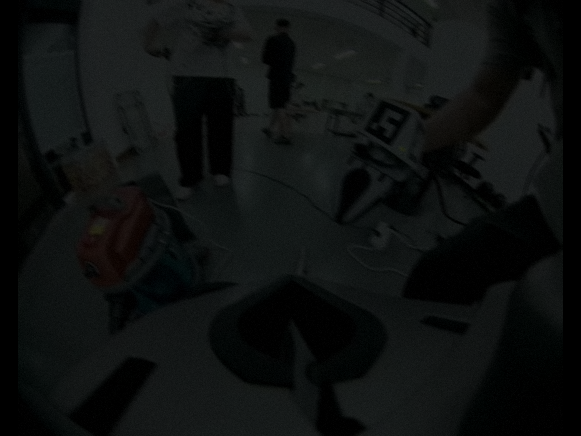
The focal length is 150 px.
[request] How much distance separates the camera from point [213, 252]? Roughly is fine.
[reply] About 687 mm.
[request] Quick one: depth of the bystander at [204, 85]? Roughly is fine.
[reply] About 590 mm.
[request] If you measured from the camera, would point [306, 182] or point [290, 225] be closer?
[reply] Point [290, 225].
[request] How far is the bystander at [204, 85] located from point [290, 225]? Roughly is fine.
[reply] About 1004 mm.
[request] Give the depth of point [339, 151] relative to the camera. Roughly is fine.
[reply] About 2037 mm.
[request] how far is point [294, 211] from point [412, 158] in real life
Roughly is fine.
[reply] About 833 mm.
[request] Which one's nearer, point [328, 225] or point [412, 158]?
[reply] Point [412, 158].
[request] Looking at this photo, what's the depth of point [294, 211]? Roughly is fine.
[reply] About 969 mm.
